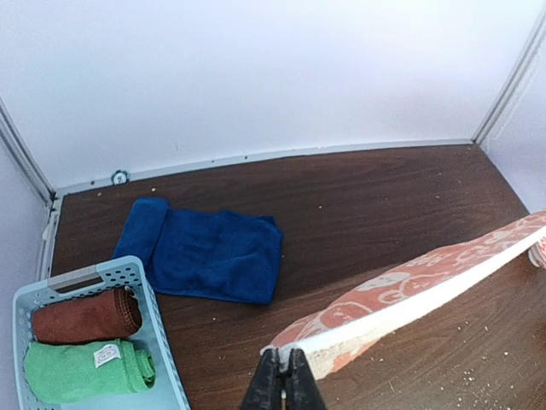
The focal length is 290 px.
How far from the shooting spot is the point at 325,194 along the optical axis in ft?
1.758

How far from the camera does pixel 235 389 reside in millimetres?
323

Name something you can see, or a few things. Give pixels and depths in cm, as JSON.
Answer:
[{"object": "rolled dark red towel", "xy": [86, 314], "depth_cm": 29.5}, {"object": "rolled green towel", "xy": [86, 369], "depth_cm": 25.0}, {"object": "royal blue towel", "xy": [205, 253], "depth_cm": 42.0}]

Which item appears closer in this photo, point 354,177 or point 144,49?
point 144,49

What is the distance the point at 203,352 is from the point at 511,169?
0.924 metres

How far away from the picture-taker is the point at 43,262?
0.391 meters

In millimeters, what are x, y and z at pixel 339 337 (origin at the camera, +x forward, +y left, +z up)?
(96, -21, -45)

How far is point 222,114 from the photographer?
49.5 cm

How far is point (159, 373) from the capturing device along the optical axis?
0.317 metres

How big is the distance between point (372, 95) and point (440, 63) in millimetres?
188

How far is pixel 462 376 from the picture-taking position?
0.343m

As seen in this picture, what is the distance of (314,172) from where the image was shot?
56.8cm

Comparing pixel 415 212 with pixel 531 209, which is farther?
pixel 531 209

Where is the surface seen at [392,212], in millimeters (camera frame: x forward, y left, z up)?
(527, -216, 2)

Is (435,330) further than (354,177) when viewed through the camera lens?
No

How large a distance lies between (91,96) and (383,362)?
614 millimetres

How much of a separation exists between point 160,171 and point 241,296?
1.011ft

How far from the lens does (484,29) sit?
0.447 m
